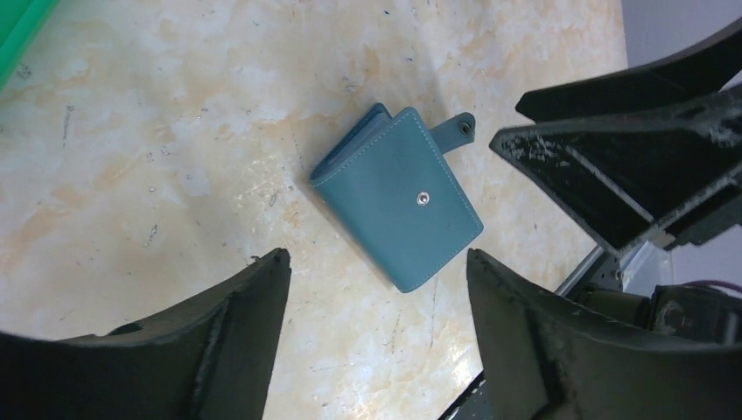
Question: Horizontally, relative to the green plastic bin seen at (19,34), is the card holder seen at (385,183) left or right in the picture?
Answer: right

Question: In the displayed image, does the card holder seen at (385,183) lie down or up relative to the green plastic bin seen at (19,34)?
Answer: down

Question: Benchmarked against the green plastic bin seen at (19,34), is the card holder seen at (385,183) farther or closer from the viewer's standpoint?
Answer: farther

